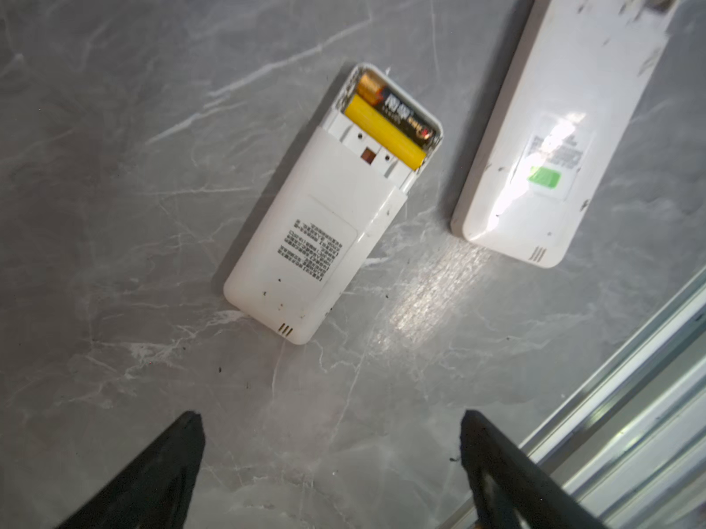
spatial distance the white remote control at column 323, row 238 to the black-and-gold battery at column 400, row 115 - 6 cm.
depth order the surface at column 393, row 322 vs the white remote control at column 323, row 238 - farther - The surface at column 393, row 322.
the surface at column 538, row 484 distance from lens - 7 cm.
